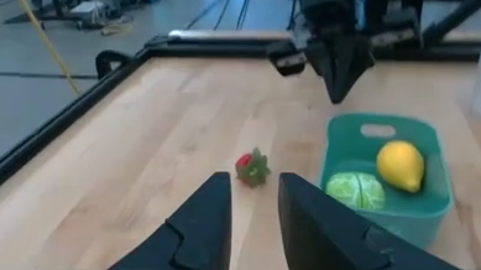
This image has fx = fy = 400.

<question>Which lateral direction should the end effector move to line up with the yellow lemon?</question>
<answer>right</answer>
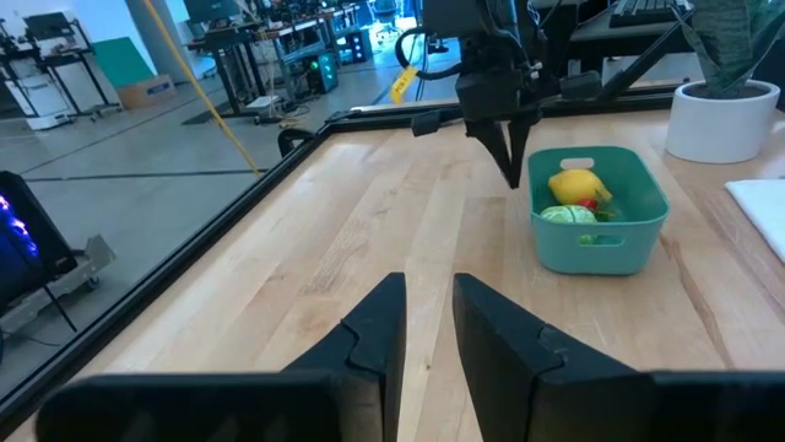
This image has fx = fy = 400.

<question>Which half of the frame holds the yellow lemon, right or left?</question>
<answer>right</answer>
